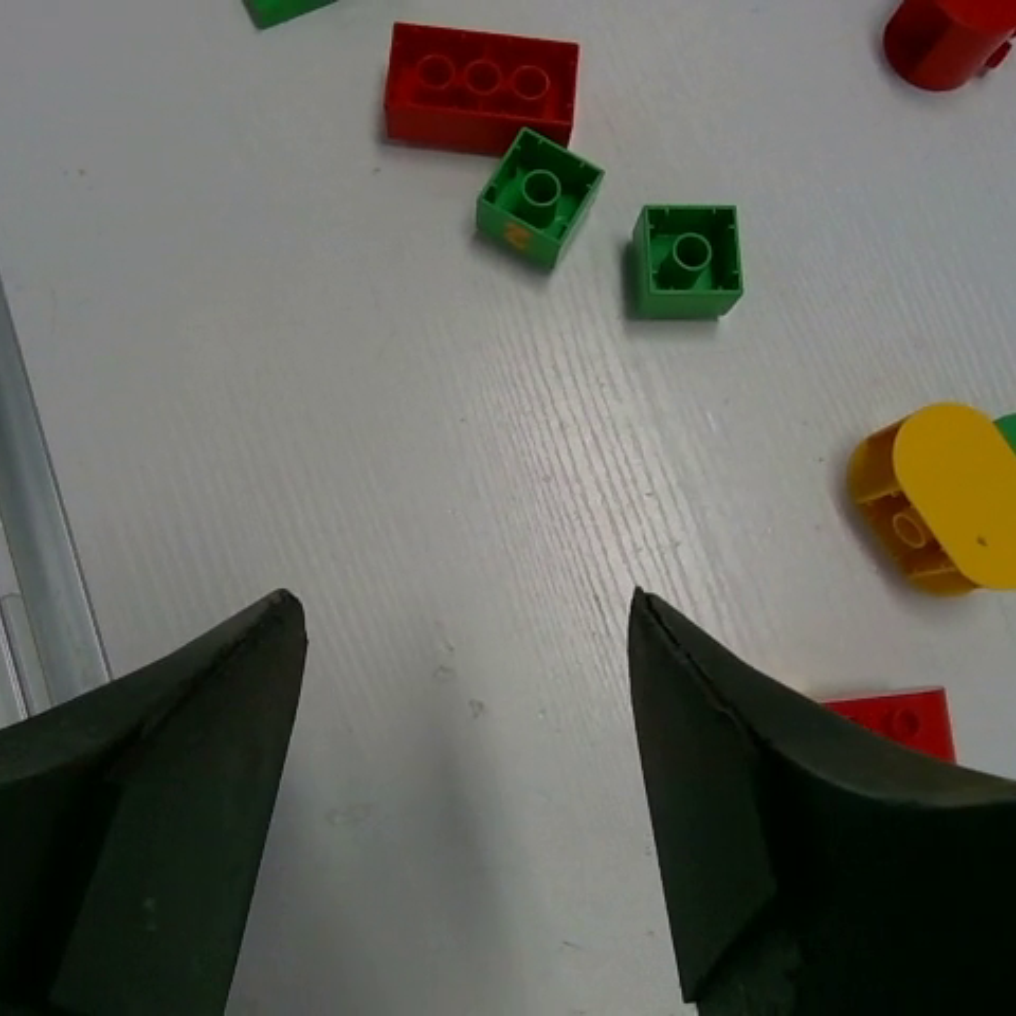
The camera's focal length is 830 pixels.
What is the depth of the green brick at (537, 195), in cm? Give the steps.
True size ≈ 3.6 cm
Edge pixels: (508, 246), (565, 149)
Size in pixels = sqrt((565 - 508)^2 + (246 - 149)^2) = 113 px
Distance = focal length * true size / size in pixels = 830 * 3.6 / 113 = 26.4 cm
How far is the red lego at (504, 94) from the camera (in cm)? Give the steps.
True size ≈ 6.5 cm
Edge pixels: (386, 81), (575, 103)
Size in pixels = sqrt((575 - 386)^2 + (103 - 81)^2) = 190 px
Distance = focal length * true size / size in pixels = 830 * 6.5 / 190 = 28.4 cm
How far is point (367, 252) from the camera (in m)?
0.289
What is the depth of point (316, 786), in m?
0.261
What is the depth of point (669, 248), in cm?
28.3
